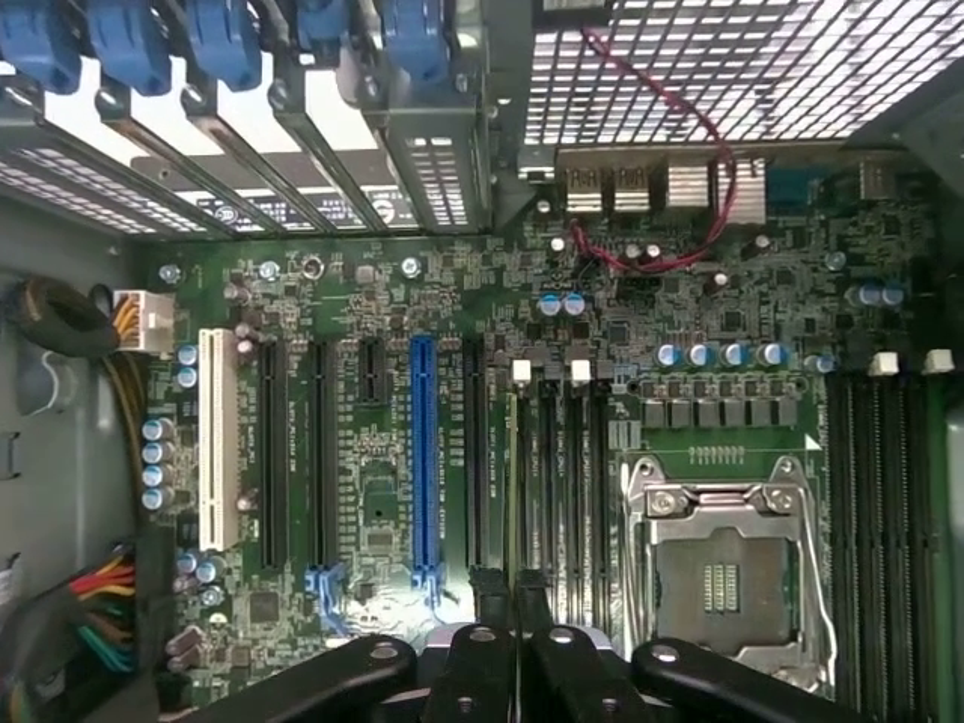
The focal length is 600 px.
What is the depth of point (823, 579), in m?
0.232
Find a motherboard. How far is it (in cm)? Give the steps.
Pixel: (396, 414)
Edges: (151, 448), (831, 435)
Size in pixels = √((831 − 151)² + (448 − 435)²) = 680 px
Physical size ≈ 27.0 cm
Distance = focal length × physical size / size in pixels = 600 × 27.0 / 680 = 23.8 cm
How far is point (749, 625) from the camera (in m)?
0.230
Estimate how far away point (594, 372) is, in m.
0.223
